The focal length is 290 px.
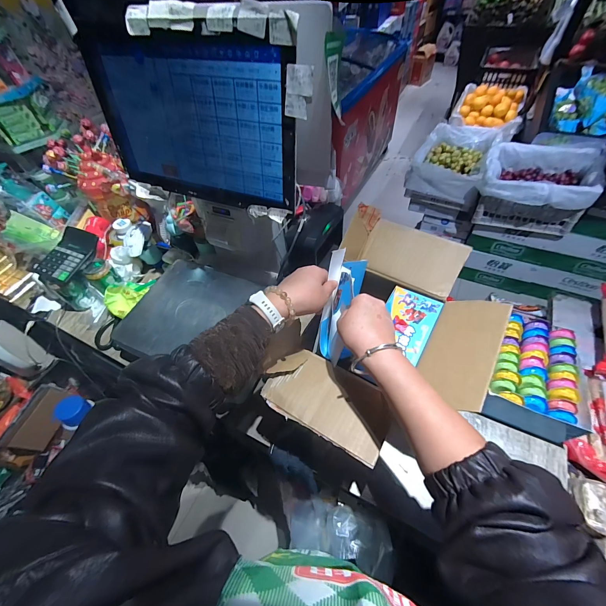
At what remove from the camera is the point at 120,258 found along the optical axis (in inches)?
31.23

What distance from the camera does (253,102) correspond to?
408 millimetres

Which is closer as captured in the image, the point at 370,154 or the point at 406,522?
the point at 406,522

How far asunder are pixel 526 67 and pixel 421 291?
96.28 inches

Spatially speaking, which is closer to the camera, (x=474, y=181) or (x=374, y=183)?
(x=474, y=181)

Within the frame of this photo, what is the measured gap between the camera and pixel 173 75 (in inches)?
17.12

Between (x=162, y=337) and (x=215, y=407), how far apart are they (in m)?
0.360

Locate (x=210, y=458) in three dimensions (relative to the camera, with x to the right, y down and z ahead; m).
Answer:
(-0.351, 0.590, 1.072)

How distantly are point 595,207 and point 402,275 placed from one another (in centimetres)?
134.3

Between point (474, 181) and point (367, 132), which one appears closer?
point (474, 181)

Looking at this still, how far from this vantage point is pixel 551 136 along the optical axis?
1.396 meters

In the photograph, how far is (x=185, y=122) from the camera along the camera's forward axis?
47.9cm

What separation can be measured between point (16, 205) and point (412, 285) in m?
1.059

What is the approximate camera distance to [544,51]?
5.401ft

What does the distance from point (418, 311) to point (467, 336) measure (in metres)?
0.095

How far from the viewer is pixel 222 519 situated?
1181 mm

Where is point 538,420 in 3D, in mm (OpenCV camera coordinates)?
(447, 224, 552)

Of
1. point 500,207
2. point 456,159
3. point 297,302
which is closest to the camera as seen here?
point 297,302

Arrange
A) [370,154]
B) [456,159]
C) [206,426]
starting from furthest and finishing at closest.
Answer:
[370,154] > [456,159] > [206,426]

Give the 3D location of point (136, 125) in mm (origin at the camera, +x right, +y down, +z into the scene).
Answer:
(-294, -313, 513)

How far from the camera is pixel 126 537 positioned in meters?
0.212

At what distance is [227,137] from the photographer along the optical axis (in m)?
0.457

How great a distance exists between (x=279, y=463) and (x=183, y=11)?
2.322 feet
